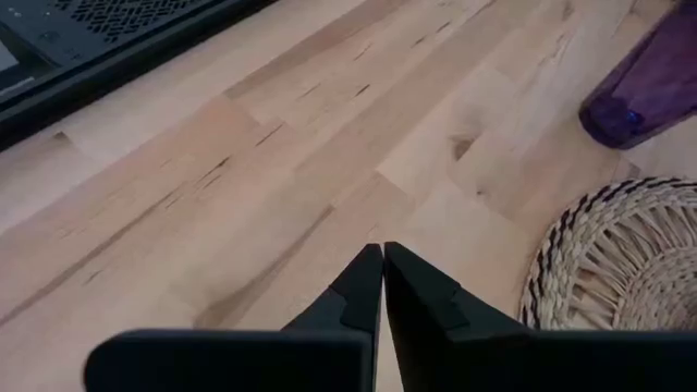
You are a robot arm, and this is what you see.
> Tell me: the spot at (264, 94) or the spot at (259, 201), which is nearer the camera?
the spot at (259, 201)
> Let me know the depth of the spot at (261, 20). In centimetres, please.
It's roughly 32.3 cm from the lens.
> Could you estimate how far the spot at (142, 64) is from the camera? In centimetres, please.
Somewhere near 27.1 cm.
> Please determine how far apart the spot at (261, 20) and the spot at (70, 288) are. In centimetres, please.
Estimated: 26.0 cm.
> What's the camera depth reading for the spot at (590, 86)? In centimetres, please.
The spot at (590, 86) sits about 36.0 cm away.
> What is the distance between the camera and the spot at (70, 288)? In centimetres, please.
Depth: 20.1 cm.
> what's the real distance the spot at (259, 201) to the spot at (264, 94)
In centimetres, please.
Just about 9.7 cm.
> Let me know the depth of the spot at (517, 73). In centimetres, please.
Somewhere near 34.9 cm.
